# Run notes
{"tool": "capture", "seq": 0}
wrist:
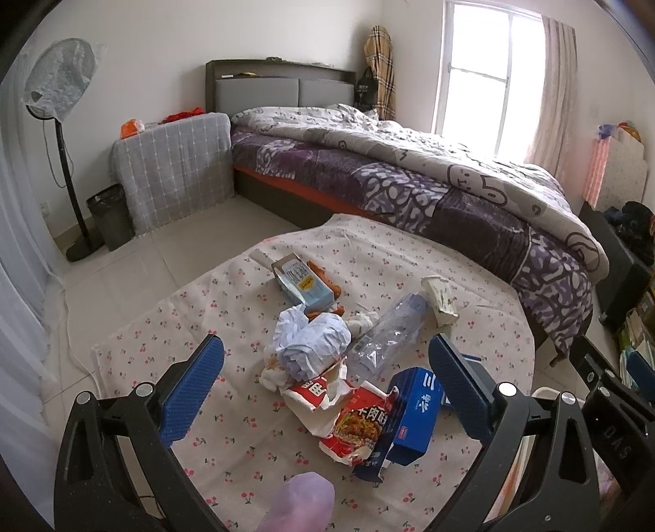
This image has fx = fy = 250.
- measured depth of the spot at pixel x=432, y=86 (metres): 2.008
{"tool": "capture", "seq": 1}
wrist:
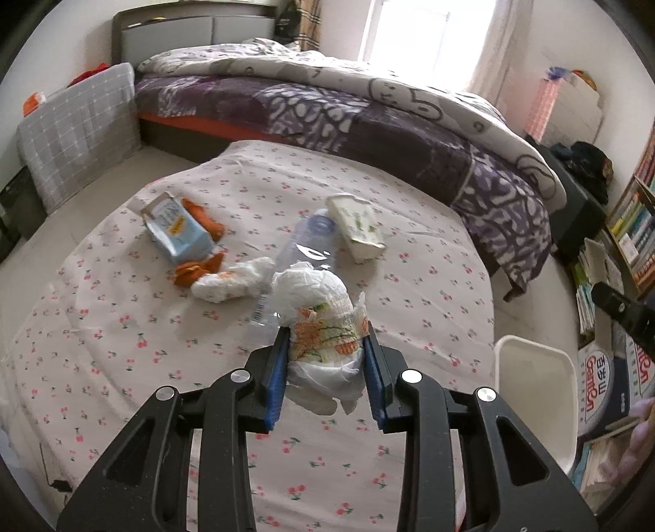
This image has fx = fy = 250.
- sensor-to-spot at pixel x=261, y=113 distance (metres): 0.567
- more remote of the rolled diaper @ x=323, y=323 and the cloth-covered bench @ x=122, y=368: cloth-covered bench
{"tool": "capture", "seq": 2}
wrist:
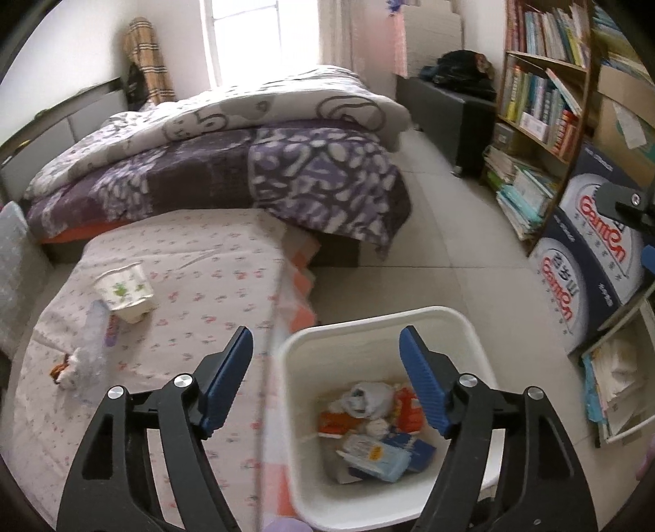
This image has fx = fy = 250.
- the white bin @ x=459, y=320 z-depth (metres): 0.271
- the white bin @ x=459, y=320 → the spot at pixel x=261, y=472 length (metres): 0.271
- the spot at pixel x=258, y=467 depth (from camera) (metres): 0.171
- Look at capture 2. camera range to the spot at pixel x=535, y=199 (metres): 0.602
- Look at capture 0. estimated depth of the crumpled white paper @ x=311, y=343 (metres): 0.282
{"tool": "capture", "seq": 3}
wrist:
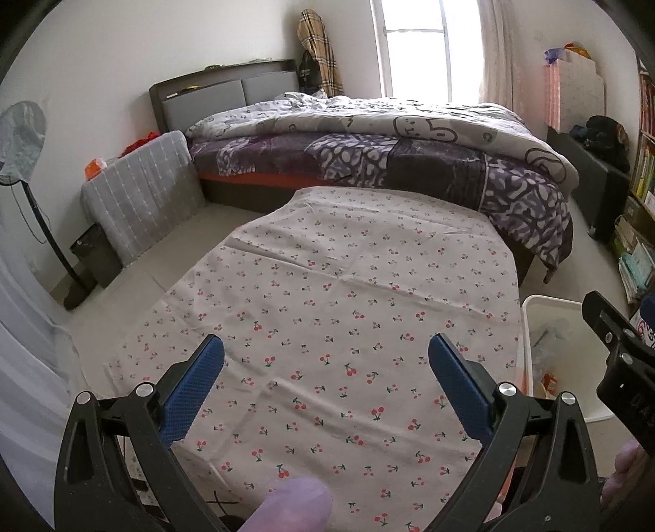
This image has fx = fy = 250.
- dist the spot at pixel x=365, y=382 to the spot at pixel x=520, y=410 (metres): 0.250
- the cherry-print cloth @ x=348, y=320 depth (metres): 0.356
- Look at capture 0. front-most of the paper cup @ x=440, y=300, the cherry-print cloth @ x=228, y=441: cherry-print cloth
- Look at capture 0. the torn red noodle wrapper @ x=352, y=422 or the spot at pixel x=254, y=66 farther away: spot at pixel x=254, y=66
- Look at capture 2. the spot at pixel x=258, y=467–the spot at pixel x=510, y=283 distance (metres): 0.770
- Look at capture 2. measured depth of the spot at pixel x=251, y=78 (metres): 1.926
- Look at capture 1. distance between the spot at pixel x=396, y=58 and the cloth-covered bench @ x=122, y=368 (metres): 2.870
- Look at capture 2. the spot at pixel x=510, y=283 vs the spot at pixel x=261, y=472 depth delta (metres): 0.449
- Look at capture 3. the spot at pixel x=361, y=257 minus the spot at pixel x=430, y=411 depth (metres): 0.213
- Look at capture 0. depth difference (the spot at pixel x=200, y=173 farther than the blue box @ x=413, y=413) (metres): 0.948
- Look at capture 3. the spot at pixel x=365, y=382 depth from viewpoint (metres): 0.281
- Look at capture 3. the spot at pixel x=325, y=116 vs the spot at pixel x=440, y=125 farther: spot at pixel x=325, y=116
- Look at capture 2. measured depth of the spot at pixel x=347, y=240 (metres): 0.616
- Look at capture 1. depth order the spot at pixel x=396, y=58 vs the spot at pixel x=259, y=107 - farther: spot at pixel x=396, y=58
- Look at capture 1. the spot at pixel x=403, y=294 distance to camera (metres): 0.300
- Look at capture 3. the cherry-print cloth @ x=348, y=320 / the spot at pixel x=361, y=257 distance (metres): 0.135
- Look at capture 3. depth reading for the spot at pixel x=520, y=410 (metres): 0.050
